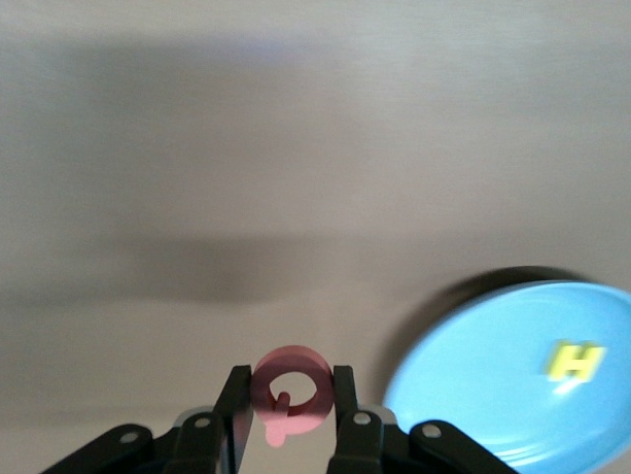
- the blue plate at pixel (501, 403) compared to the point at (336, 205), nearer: point at (336, 205)
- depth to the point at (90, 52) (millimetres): 190
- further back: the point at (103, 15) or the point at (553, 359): point at (553, 359)
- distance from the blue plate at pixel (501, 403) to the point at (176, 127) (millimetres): 293
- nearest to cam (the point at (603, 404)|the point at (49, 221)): point at (49, 221)
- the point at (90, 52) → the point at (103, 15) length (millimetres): 18
